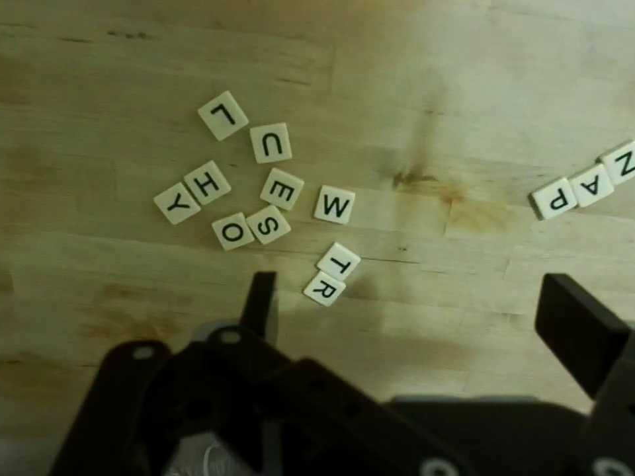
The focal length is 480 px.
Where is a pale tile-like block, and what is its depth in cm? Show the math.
Position in the image: (282, 187)
Edge pixels: (266, 182), (298, 196)
Apparent span = √((298 − 266)² + (196 − 182)²) = 35 px
Physical span ≈ 1.9 cm
Distance = focal length × physical span ÷ apparent span = 480 × 1.9 ÷ 35 = 26.1 cm
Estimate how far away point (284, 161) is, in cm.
25.6
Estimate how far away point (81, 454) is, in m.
0.080
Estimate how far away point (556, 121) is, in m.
0.246
